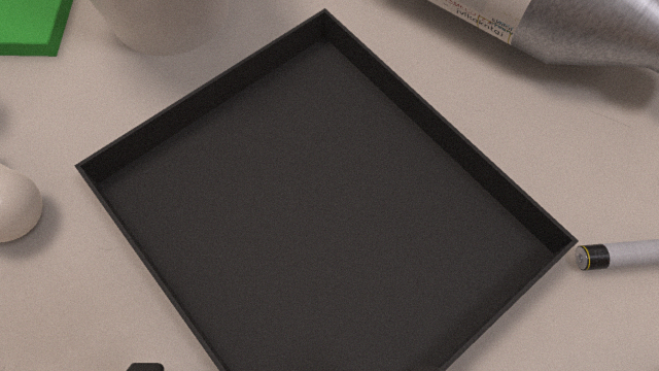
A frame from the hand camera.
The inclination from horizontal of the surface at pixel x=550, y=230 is 90°.
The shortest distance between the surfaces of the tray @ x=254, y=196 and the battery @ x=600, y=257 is 6 millimeters.
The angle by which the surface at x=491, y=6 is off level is 87°.
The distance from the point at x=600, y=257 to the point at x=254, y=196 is 148 millimeters.
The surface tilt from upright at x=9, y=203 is 43°.
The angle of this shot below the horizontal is 65°.
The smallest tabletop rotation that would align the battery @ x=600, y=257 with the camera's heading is 83°.
